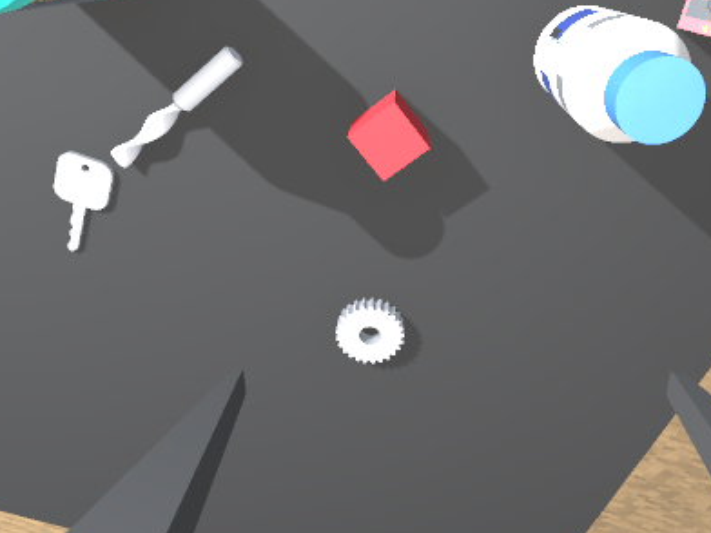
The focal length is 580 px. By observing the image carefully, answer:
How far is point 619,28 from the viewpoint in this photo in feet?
0.641

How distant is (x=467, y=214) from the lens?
0.312m

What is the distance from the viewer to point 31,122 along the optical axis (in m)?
0.309

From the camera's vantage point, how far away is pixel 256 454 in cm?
41.0

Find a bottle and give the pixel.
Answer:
(619, 75)

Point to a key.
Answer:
(82, 189)

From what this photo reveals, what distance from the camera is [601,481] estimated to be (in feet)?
1.310

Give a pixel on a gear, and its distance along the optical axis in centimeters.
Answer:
[370,318], 33.9 centimeters

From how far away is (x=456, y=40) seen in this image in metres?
0.268

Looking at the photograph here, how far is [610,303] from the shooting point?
0.331 metres

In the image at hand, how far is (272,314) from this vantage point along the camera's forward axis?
0.355m

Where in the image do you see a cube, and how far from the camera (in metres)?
(389, 135), 0.266 metres
